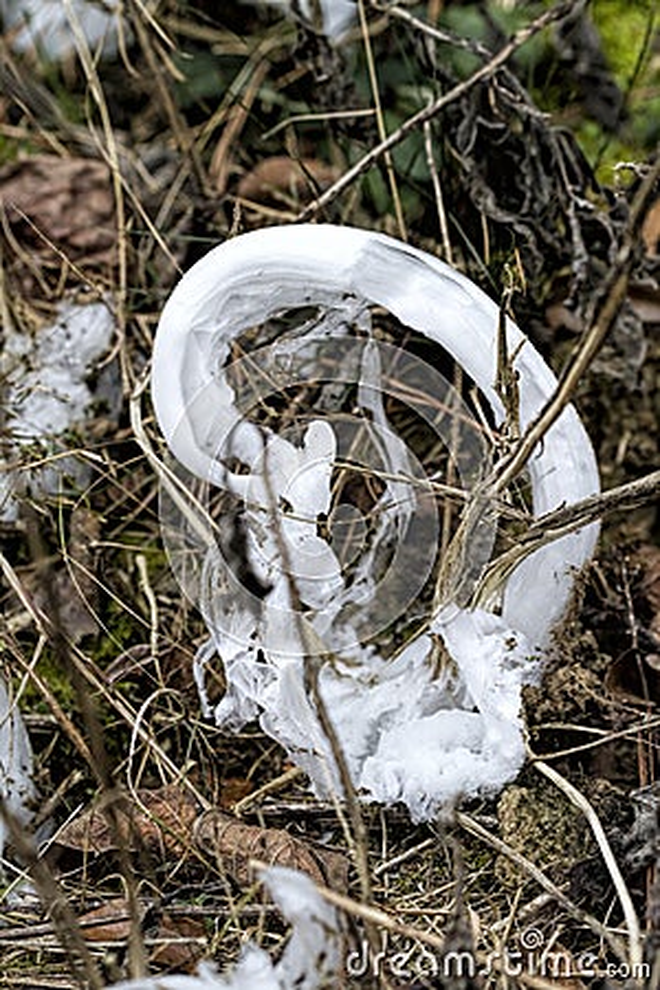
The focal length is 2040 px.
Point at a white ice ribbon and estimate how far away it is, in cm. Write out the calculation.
Location: (271, 647)
Opposite edges: (280, 229), (443, 801)
Apparent span = sqrt((443 - 280)^2 + (801 - 229)^2) = 595 px
True span: about 12.2 cm
Depth = focal length * true span / apparent span = 2040 * 12.2 / 595 = 41.8 cm
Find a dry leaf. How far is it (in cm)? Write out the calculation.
Location: (265, 850)
Opposite edges: (194, 832), (346, 872)
Apparent span = sqrt((346 - 194)^2 + (872 - 832)^2) = 157 px
True span: about 3.1 cm
Depth = focal length * true span / apparent span = 2040 * 3.1 / 157 = 40.3 cm
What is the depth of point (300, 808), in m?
0.420
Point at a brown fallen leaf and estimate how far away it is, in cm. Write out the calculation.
Location: (196, 832)
Opposite edges: (73, 819), (346, 863)
Apparent span = sqrt((346 - 73)^2 + (863 - 819)^2) = 277 px
True span: about 5.6 cm
Depth = focal length * true span / apparent span = 2040 * 5.6 / 277 = 41.2 cm
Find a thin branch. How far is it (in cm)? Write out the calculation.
Location: (608, 861)
Opposite edges: (540, 760), (639, 971)
Apparent span = sqrt((639 - 540)^2 + (971 - 760)^2) = 233 px
True span: about 4.0 cm
Depth = focal length * true span / apparent span = 2040 * 4.0 / 233 = 35.0 cm
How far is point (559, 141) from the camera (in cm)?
50.8
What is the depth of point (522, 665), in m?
0.420
